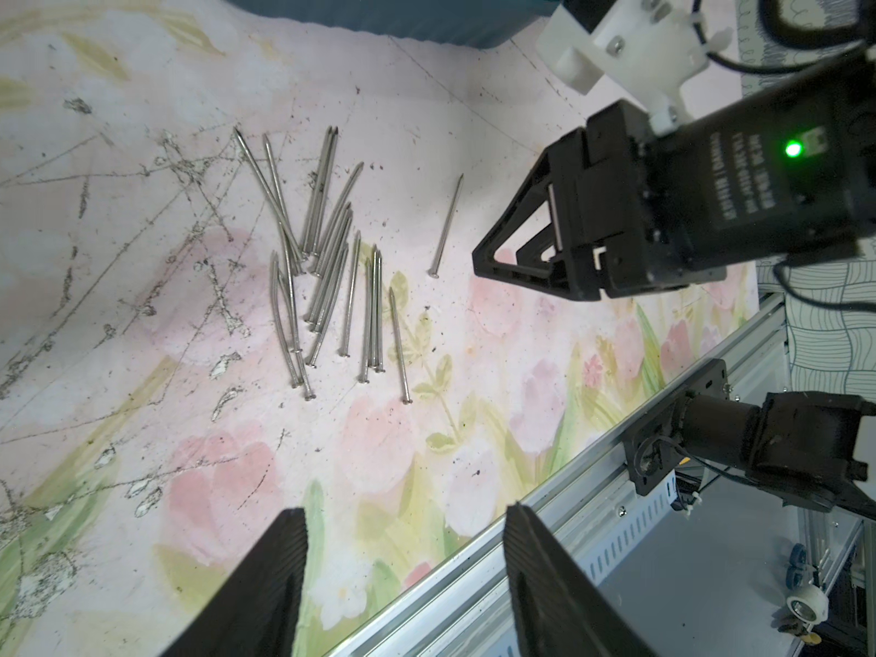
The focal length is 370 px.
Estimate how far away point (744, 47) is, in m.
0.51
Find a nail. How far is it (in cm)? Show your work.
Position in the image: (436, 263)
Edge pixels: (432, 277), (456, 185)
Apparent size = √((456 − 432)² + (277 − 185)²) = 95 px
True size ≈ 6.6 cm
Distance = focal length × true size / apparent size = 370 × 6.6 / 95 = 25.7 cm
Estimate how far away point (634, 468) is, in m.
0.37
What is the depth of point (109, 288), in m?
0.18
